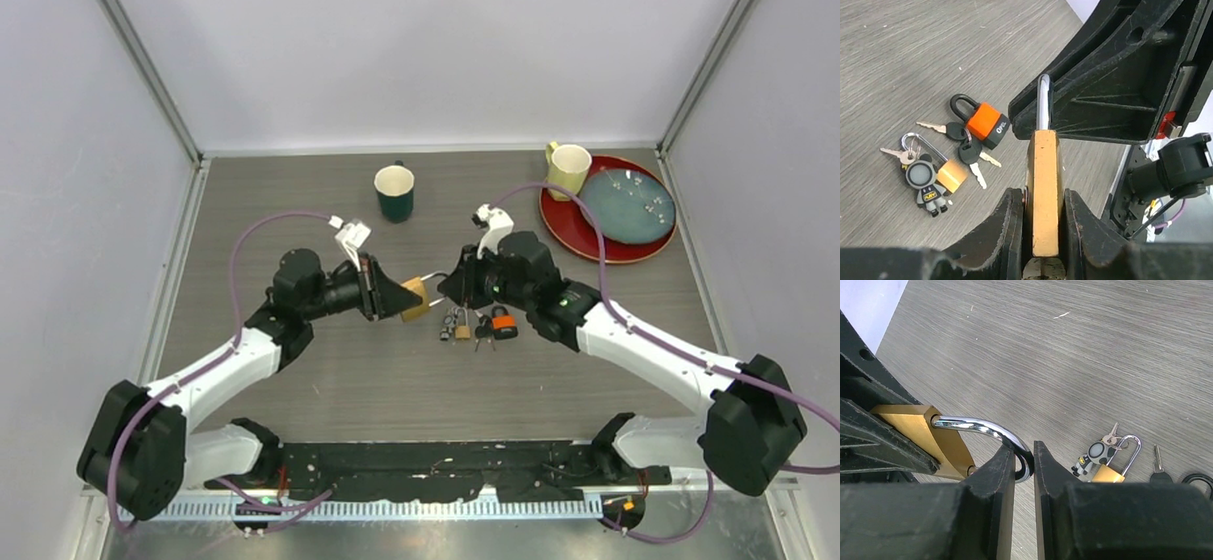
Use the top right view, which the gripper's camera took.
In this photo, of the robot-figure keychain near x=929, y=189 and the surface at x=1207, y=114, the more distant one is the surface at x=1207, y=114.
The camera is separated from the key near x=1043, y=275 by 11 centimeters.
The scene depth at the surface at x=1017, y=92 is 45 centimeters.
The surface at x=1101, y=80 and the surface at x=1191, y=237 differ in depth, and the closer of them is the surface at x=1101, y=80.
Weighing the surface at x=931, y=128 against the surface at x=1005, y=16 for camera distance, the nearer is the surface at x=931, y=128.
